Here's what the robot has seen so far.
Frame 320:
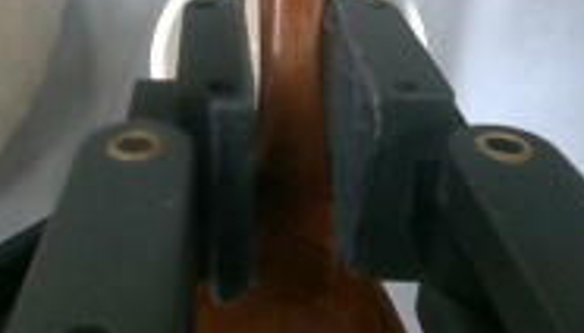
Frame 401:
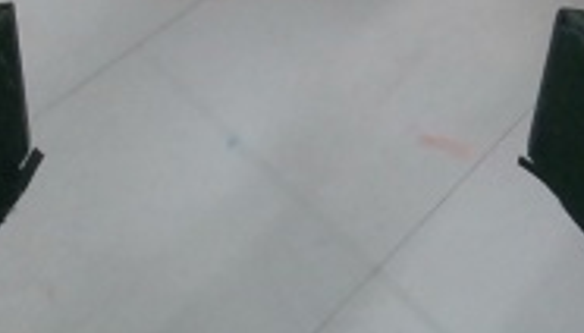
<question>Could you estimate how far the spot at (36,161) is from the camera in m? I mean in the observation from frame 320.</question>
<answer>Approximately 0.224 m</answer>
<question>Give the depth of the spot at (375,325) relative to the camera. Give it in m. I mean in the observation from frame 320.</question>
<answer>Approximately 0.106 m</answer>
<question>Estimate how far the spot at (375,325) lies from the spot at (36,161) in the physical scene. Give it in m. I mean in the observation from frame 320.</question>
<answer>Approximately 0.155 m</answer>
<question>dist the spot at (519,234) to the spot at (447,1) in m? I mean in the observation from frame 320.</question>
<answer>Approximately 0.180 m</answer>
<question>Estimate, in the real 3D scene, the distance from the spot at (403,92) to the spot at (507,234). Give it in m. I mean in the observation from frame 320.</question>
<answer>Approximately 0.024 m</answer>
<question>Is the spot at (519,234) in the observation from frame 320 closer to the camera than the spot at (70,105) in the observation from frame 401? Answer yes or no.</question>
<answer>Yes</answer>
